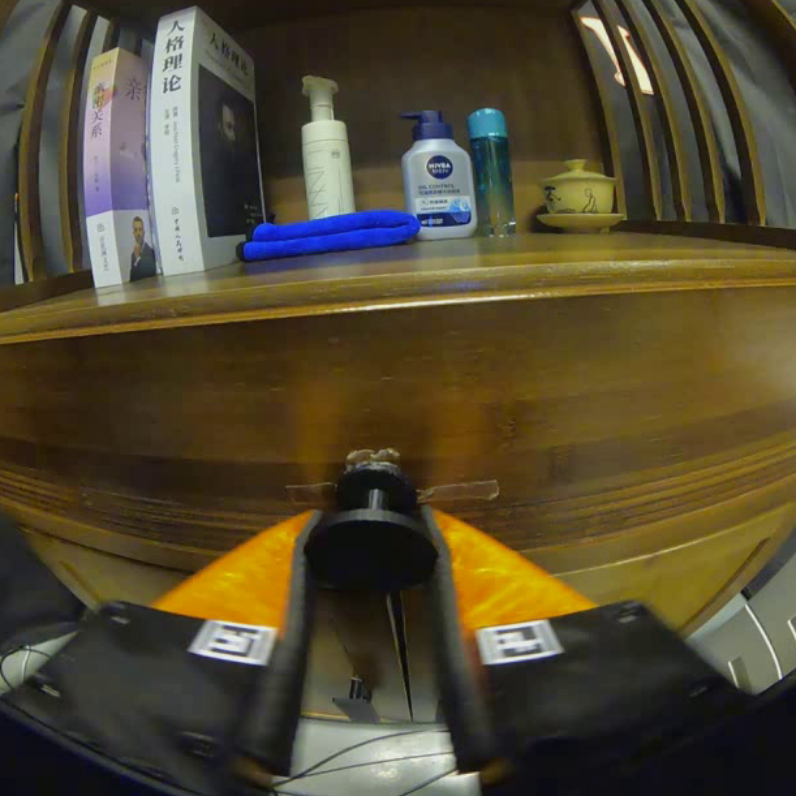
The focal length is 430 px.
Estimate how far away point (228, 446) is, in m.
0.14
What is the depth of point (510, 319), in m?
0.12
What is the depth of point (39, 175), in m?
0.23
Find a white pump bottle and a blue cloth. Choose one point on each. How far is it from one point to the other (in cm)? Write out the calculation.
White pump bottle: pixel (326, 162), depth ~ 34.2 cm
Blue cloth: pixel (321, 236), depth ~ 30.5 cm
Offset in the image plane ~ 9.3 cm
Depth offset = 34.2 - 30.5 = 3.7 cm
Distance = sqrt(offset in the image plane**2 + depth offset**2) = sqrt(9.3**2 + 3.7**2) = 10.0 cm
